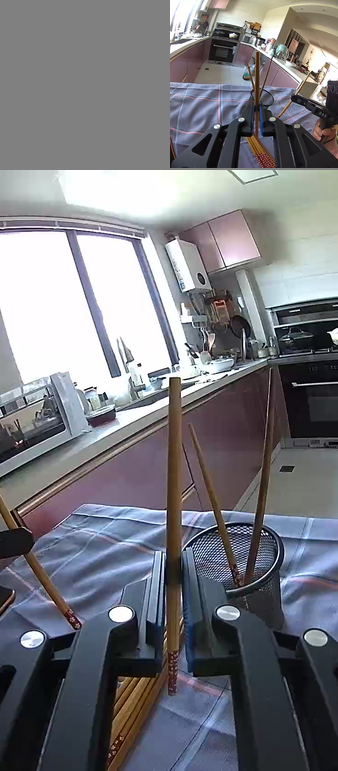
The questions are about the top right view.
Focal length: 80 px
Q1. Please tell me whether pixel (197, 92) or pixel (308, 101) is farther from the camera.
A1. Pixel (197, 92), by depth.

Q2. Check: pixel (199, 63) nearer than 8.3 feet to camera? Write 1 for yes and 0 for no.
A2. 1

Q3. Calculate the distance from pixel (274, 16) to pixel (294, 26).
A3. My estimate is 4.6 feet.

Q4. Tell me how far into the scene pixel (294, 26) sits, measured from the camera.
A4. Estimated at 7.7 feet.

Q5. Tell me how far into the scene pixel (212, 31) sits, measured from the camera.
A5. I'd say 6.0 feet.

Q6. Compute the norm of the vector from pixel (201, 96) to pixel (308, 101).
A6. roughly 1.2 feet

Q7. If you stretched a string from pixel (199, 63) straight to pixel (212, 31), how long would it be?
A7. Close to 4.2 feet.

